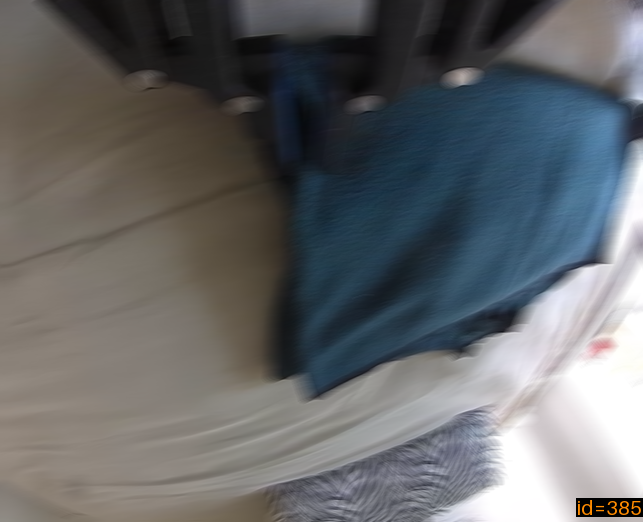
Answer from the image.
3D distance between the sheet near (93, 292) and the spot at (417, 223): 19.5 cm.
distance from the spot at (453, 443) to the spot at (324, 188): 75.7 cm.
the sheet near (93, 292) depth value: 14.8 cm.
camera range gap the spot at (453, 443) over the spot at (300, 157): 50.4 cm.
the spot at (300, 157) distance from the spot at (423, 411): 48.0 cm.
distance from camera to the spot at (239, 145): 13.2 cm.
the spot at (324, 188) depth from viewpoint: 13.9 cm.
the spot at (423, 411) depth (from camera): 45.9 cm.
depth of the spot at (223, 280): 17.5 cm.
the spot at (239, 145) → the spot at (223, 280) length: 7.9 cm.
